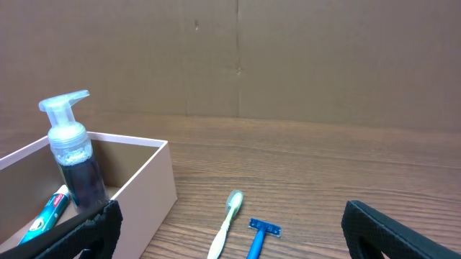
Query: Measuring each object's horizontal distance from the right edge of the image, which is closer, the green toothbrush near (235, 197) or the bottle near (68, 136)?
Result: the green toothbrush
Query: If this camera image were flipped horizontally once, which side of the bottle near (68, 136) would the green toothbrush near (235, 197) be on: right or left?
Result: left
